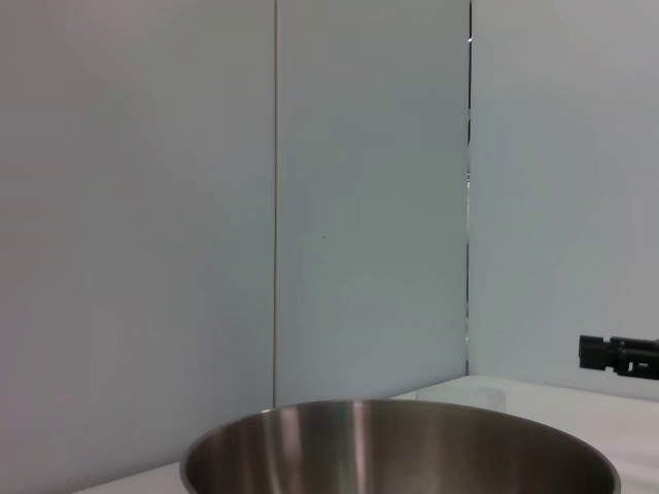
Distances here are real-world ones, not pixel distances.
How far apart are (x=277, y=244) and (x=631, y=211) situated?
450 mm

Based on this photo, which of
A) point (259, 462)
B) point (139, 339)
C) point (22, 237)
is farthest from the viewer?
point (139, 339)

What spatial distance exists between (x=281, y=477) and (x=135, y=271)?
0.771 ft

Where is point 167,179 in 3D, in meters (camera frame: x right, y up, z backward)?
(-0.139, 0.063, -0.563)

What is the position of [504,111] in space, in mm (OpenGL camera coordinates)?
(262, 200, -912)

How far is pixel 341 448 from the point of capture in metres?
0.421

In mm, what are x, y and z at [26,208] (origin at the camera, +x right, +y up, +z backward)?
(-221, 31, -473)

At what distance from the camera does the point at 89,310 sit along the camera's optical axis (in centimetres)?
51.1

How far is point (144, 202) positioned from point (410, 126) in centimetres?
41.9

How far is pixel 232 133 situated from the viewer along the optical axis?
617 millimetres

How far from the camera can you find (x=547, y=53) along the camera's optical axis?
0.866 m

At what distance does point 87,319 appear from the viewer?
0.509 metres

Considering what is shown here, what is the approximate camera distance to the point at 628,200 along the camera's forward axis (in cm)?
78.9

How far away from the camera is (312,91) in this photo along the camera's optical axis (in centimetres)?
70.2

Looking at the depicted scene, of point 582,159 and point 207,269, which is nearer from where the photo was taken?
point 207,269

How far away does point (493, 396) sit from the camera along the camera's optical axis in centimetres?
79.7

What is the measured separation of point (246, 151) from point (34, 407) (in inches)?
11.84

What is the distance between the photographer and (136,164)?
54.0 centimetres

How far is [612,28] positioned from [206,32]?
1.732ft

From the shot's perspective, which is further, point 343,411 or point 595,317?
point 595,317

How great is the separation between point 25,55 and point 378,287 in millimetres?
477

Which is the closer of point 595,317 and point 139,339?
point 139,339

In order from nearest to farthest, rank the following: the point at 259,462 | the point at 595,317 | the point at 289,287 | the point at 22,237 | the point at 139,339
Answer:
the point at 259,462, the point at 22,237, the point at 139,339, the point at 289,287, the point at 595,317
